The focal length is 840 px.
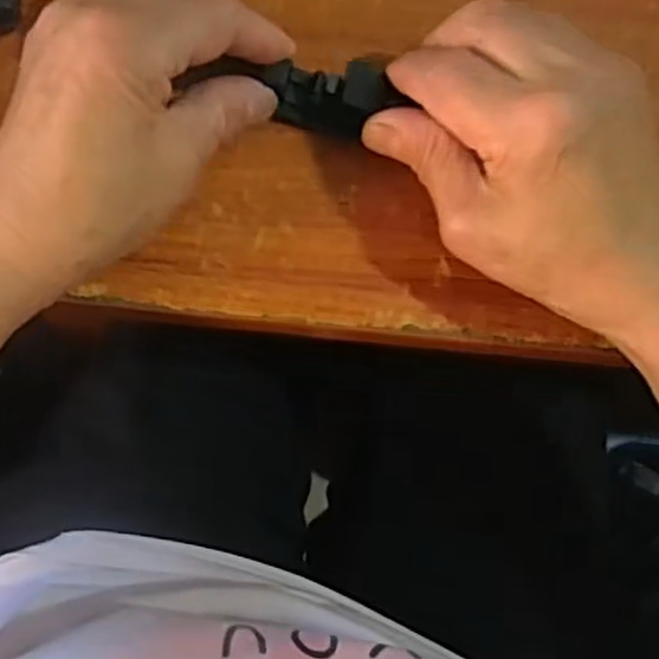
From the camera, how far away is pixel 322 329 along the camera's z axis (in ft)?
1.11

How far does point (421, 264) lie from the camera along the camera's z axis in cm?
35.2

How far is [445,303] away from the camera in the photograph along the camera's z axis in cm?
34.9

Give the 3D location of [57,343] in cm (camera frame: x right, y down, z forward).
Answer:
(-19.8, 1.1, 58.7)

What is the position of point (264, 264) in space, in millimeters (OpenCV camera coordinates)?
(-28, -26, 340)

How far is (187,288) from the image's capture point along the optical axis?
332 mm

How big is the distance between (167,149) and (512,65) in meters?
0.12

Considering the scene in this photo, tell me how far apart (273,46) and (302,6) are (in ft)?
0.15

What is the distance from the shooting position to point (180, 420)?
443 mm

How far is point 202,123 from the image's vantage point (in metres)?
0.31

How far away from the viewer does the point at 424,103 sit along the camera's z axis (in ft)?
1.02

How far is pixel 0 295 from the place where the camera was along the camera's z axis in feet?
0.90

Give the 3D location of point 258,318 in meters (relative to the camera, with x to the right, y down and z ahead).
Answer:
(-0.030, -0.004, 0.335)

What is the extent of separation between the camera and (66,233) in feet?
0.90
